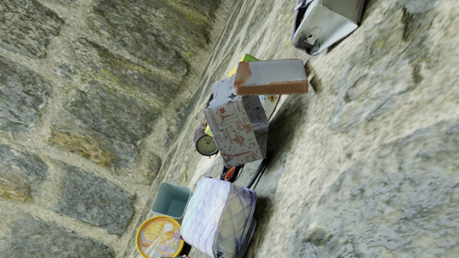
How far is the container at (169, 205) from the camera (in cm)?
134.1
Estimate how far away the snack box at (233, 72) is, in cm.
137.9
